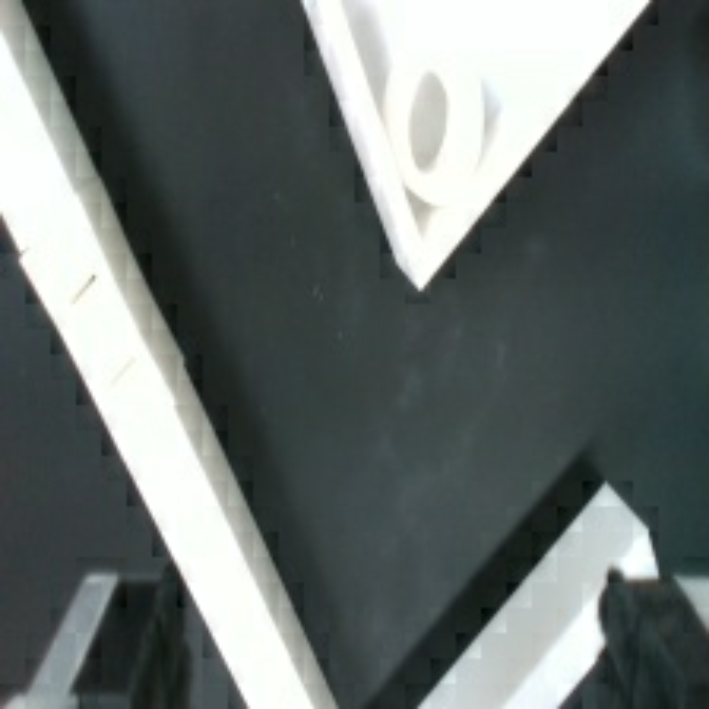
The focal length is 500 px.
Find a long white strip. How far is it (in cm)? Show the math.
Position in the image: (128, 349)
Edges: (91, 389), (177, 350)
Apparent size = √((177 - 91)² + (389 - 350)²) = 94 px
True size ≈ 3.2 cm
Depth = focal length × true size / apparent size = 500 × 3.2 / 94 = 17.0 cm
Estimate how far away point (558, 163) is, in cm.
22.5
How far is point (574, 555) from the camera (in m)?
0.25
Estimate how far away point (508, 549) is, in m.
0.25
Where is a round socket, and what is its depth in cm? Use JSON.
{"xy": [428, 128], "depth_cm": 20.2}
